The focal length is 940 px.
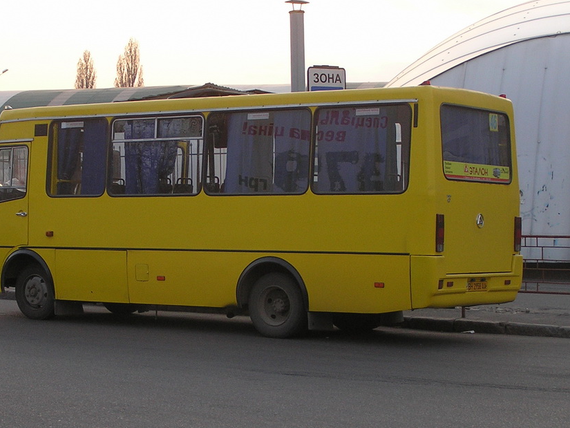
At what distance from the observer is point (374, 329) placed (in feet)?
40.6

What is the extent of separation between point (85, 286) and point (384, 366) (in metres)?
4.91

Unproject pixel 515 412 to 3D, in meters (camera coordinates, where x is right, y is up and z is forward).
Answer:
(1.68, -1.45, 6.89)

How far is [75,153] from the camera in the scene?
12512 mm

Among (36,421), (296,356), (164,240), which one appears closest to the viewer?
(36,421)

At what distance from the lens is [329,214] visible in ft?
34.8

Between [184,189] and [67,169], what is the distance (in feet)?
6.43

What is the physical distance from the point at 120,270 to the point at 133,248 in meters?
0.36

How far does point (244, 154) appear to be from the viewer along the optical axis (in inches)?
441

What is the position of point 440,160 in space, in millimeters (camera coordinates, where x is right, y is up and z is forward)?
(1677, 582, 10156)

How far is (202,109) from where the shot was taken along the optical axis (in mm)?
11535

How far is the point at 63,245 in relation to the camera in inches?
494

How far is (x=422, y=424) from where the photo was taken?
254 inches

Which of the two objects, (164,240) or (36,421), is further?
(164,240)

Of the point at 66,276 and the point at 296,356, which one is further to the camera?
the point at 66,276

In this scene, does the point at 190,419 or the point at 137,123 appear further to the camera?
the point at 137,123

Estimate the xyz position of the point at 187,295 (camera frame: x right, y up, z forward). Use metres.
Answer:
(-1.20, -1.01, 11.57)

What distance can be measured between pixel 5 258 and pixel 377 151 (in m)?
5.75

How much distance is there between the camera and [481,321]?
12227 millimetres

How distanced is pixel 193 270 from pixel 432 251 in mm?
3077

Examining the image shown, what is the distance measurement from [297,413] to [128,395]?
1473 millimetres

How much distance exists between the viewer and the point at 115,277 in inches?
477

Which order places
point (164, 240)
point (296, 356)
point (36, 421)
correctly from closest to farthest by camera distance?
point (36, 421) < point (296, 356) < point (164, 240)
